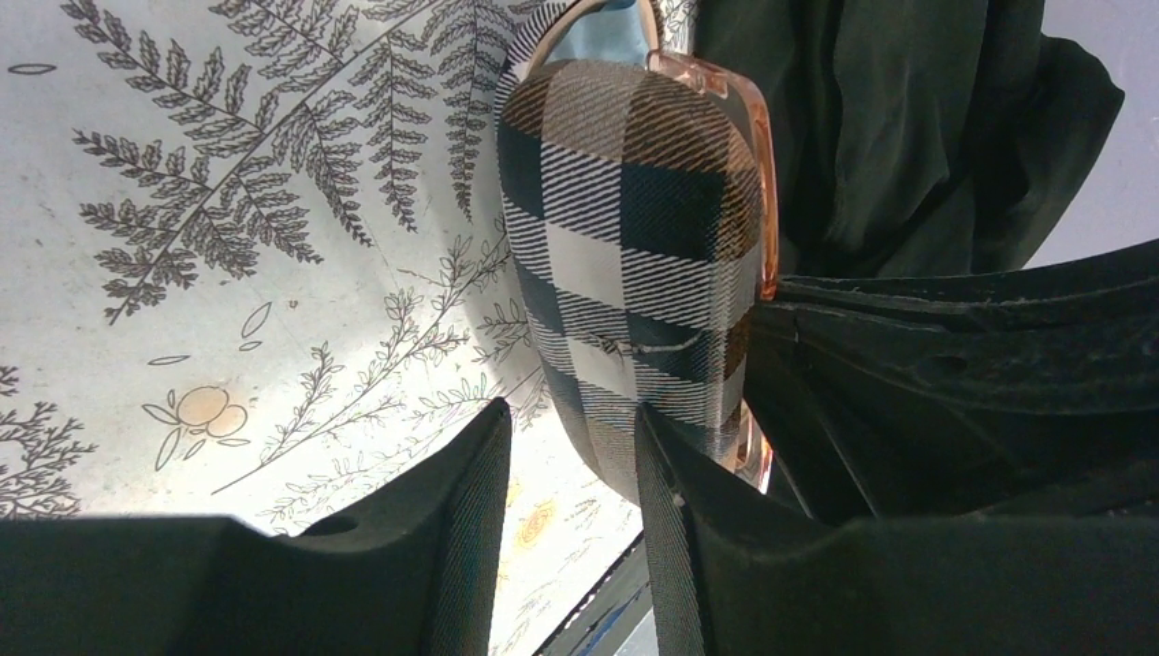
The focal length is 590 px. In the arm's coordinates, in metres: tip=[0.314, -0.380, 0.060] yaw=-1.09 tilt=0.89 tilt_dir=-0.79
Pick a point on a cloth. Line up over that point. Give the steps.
Cloth: pixel (943, 110)
Spot straight below the gripper: (448, 333)
Offset right in the picture ≈ 0.288 m
Offset up in the picture ≈ 0.016 m
Picture right, in the arm's axes = (cos(yaw), sin(yaw)) = (cos(-1.09), sin(-1.09)) = (0.462, -0.887)
Picture up, in the arm's axes = (-sin(yaw), cos(yaw)) = (0.887, 0.462)
Move = offset right × picture right + offset up × picture up = 0.288 × (0.462, -0.887) + 0.016 × (0.887, 0.462) = (0.147, -0.248) m
Goal = tip + move = (0.314, -0.380) + (0.147, -0.248) = (0.461, -0.628) m
Distance to move = √(0.147² + (-0.248)²) = 0.288 m
Lined up before moving (within 0.02 m)? 0.288 ≥ 0.02, so no
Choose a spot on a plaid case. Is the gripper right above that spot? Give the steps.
Plaid case: pixel (629, 176)
Spot straight below the gripper: (448, 333)
Offset right in the picture ≈ 0.000 m
Offset up in the picture ≈ 0.064 m
Picture right, in the arm's axes = (cos(yaw), sin(yaw)) = (cos(-1.09), sin(-1.09)) = (0.462, -0.887)
Picture up, in the arm's axes = (-sin(yaw), cos(yaw)) = (0.887, 0.462)
Move = offset right × picture right + offset up × picture up = 0.000 × (0.462, -0.887) + 0.064 × (0.887, 0.462) = (0.057, 0.030) m
Goal = tip + move = (0.314, -0.380) + (0.057, 0.030) = (0.371, -0.350) m
Distance to move = √(0.057² + 0.030²) = 0.064 m
Lined up (within 0.02 m)? 0.064 ≥ 0.02, so no
